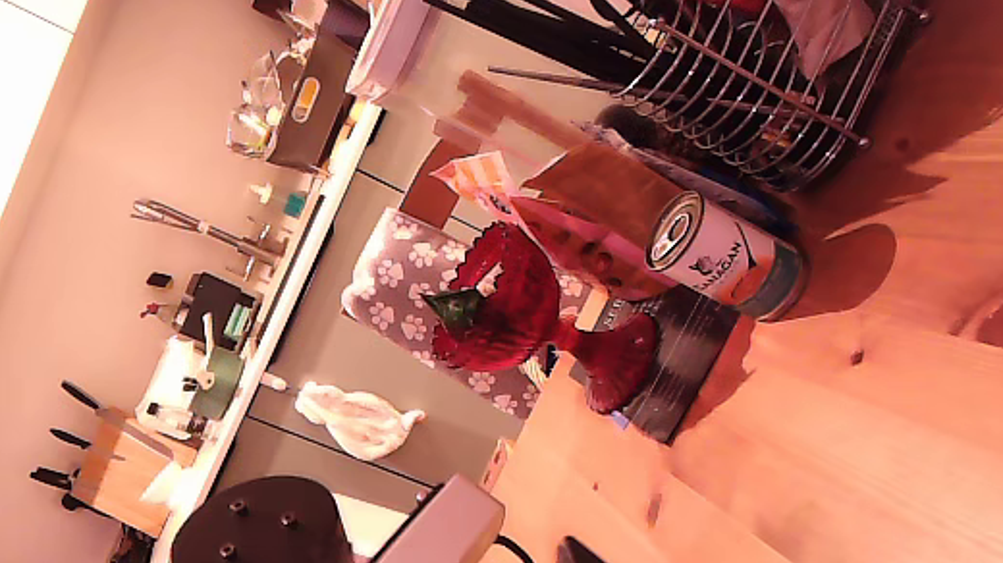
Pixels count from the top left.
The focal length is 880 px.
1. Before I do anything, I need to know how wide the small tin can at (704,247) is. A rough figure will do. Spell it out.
Five centimetres
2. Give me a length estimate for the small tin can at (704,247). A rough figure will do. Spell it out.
Ten centimetres
